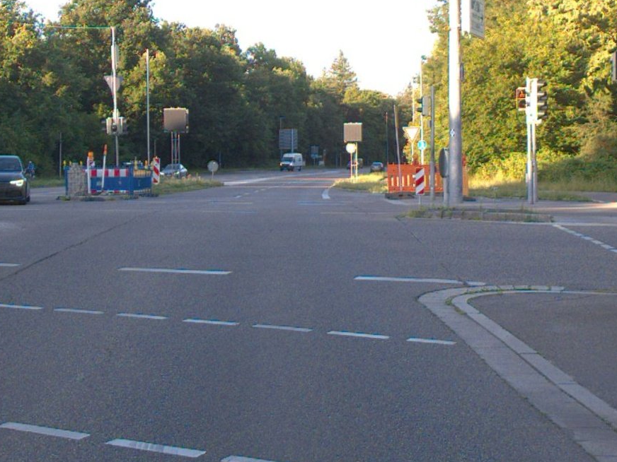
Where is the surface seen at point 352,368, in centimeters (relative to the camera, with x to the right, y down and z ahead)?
(31, 91, 805)

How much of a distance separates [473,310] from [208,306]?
2485mm

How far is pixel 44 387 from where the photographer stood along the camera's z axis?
7.34m

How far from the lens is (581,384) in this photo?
7582mm

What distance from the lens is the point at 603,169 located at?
4928 cm

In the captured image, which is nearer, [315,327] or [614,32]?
[315,327]

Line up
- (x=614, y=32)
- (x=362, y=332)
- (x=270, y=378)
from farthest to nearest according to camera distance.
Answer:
1. (x=614, y=32)
2. (x=362, y=332)
3. (x=270, y=378)

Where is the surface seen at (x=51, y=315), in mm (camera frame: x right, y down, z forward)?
(-2339, 729, 10416)

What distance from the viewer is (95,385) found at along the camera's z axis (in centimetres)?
743

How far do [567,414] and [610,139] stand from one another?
5100 cm

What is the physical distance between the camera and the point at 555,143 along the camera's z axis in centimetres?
6042

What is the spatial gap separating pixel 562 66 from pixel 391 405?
184 ft

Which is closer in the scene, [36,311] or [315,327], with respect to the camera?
[315,327]

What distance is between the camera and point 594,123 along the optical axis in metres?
56.8

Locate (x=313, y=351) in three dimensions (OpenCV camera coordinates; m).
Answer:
(0.04, 0.86, 8.66)

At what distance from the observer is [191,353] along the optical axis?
8534 millimetres

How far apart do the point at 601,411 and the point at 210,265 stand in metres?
8.37

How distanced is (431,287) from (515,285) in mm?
963

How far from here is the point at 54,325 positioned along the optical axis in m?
9.84

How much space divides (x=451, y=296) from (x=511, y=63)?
51.0 metres

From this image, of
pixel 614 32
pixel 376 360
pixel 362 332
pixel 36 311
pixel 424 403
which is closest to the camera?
pixel 424 403

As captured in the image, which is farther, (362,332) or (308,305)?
(308,305)

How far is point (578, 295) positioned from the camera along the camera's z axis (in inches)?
452
